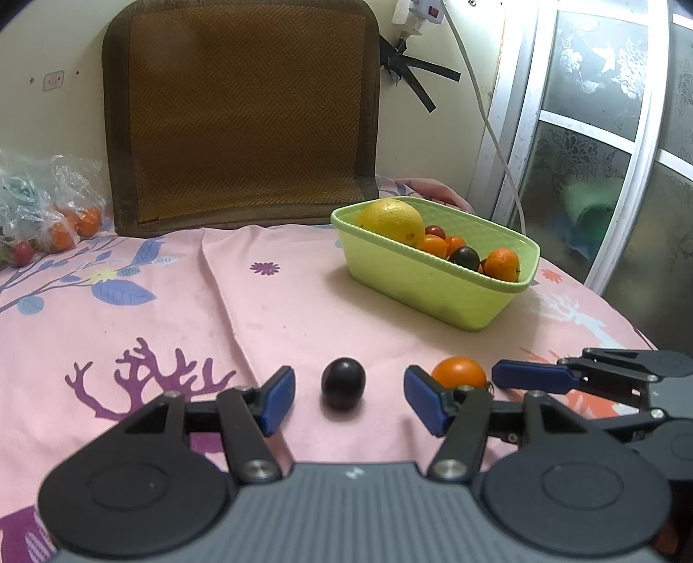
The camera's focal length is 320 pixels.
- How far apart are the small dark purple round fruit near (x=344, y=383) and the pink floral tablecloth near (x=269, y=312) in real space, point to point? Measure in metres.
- 0.092 metres
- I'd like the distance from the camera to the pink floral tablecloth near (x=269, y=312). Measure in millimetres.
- 219 millimetres
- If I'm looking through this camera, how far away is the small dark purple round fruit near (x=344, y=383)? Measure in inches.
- 6.0 inches
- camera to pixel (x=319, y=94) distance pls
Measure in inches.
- 14.6 inches
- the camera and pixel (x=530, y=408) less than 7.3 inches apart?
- yep
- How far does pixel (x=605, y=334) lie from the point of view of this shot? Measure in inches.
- 10.5 inches
